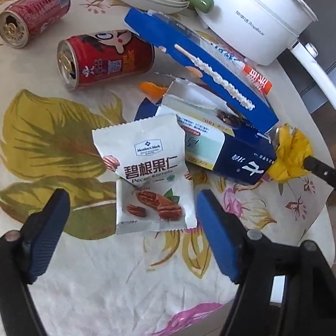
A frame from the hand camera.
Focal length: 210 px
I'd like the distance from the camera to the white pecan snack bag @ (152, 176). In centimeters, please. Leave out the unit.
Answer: 16.9
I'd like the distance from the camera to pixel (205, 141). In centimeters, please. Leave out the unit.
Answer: 18.5
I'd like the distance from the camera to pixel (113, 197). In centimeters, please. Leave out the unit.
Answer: 16.6
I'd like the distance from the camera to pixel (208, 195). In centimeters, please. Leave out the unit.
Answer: 11.1
